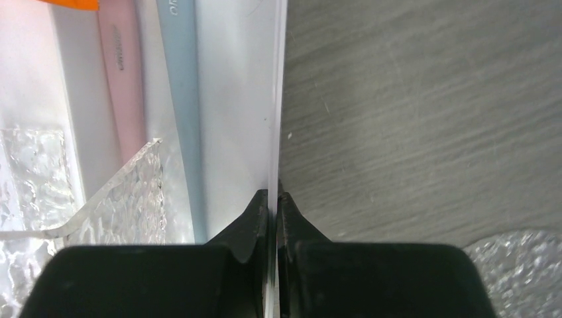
The real-world distance between the pale blue toothbrush @ <182, 99> and the spot at <45, 248> is approximately 12.1 centimetres.
Measured from the camera, the pink toothbrush @ <119, 73> is 13.8 centimetres away.
The camera is separated from the pale blue toothbrush @ <182, 99> by 14.1 centimetres.
The spot at <468, 84> appears at a camera distance of 13.6 centimetres.
A straight line from the pink toothbrush @ <119, 73> to the spot at <501, 111> would be 18.8 centimetres long.
The real-world distance between the spot at <63, 153> and the spot at <26, 277> is approximately 8.2 centimetres.
